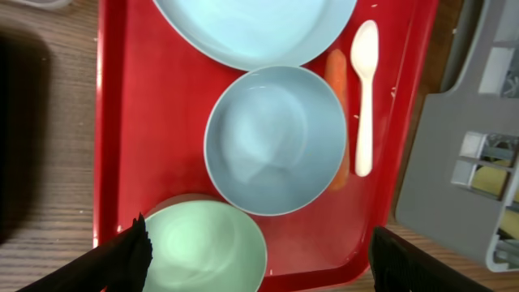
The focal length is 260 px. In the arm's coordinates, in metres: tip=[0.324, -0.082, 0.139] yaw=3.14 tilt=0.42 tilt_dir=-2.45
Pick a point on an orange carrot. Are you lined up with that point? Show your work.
Orange carrot: pixel (336, 61)
Where the gripper would land: (211, 167)
Offset right in the image ≈ 0.119 m
Offset up in the image ≈ 0.083 m
Image right, in the arm's axes = (cos(yaw), sin(yaw)) = (cos(3.14), sin(3.14)) = (-1.000, 0.002)
Image up, in the arm's axes = (-sin(yaw), cos(yaw)) = (-0.002, -1.000)
Move = offset right * image right + offset up * image up = 0.119 * (-1.000, 0.002) + 0.083 * (-0.002, -1.000) = (-0.119, -0.083) m
New position = tip + move = (0.324, -0.082) + (-0.119, -0.083) = (0.205, -0.165) m
Length of the move = sqrt((-0.119)^2 + (-0.083)^2) = 0.145 m
Lined up (within 0.02 m)? 0.145 >= 0.02, so no
